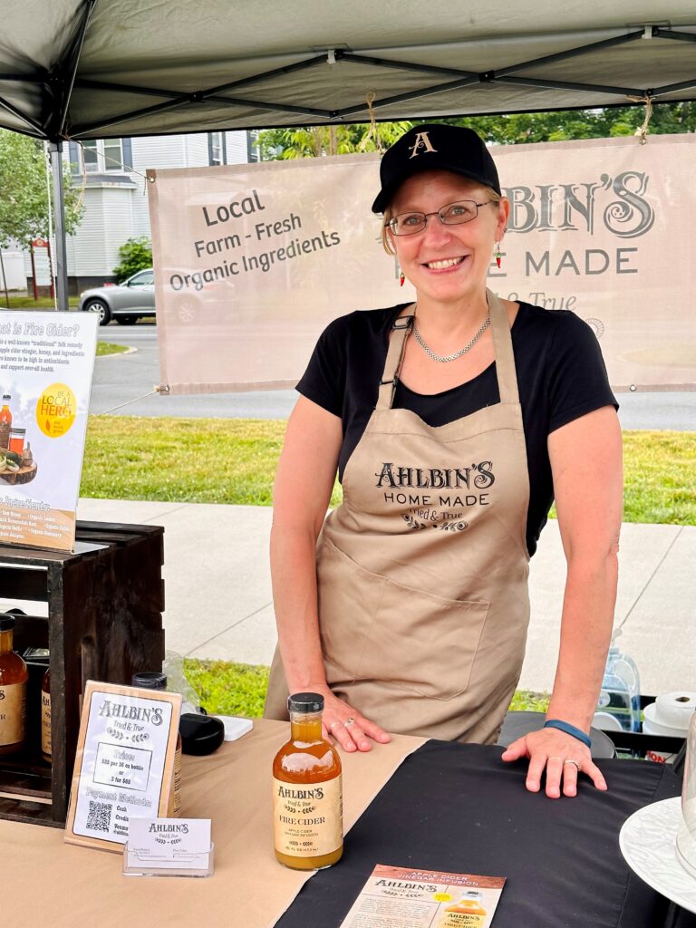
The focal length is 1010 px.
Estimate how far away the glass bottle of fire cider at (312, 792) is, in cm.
102.1
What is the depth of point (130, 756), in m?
1.115
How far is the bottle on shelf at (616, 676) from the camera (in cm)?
286.3
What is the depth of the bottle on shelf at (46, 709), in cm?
130.0
